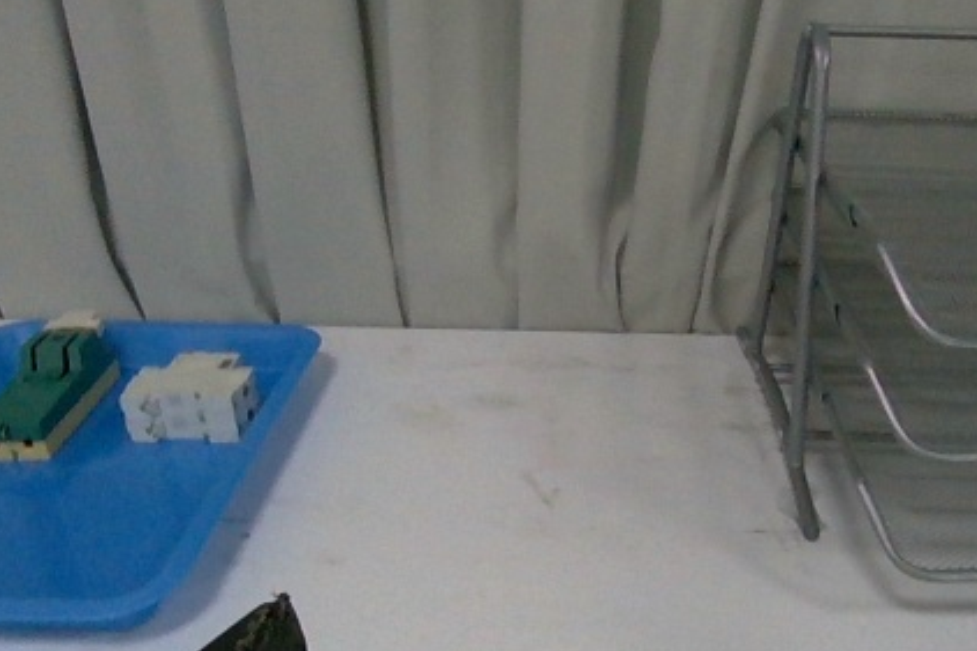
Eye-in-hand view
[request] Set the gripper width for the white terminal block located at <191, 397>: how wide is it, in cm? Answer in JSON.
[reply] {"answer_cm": 8.4}
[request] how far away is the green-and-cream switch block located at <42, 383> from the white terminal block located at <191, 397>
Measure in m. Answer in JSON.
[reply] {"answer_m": 0.113}
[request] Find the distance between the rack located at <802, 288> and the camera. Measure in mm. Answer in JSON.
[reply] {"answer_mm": 545}
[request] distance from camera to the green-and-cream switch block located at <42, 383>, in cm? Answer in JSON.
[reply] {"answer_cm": 61.1}
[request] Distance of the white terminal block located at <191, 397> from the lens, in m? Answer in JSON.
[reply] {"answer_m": 0.586}
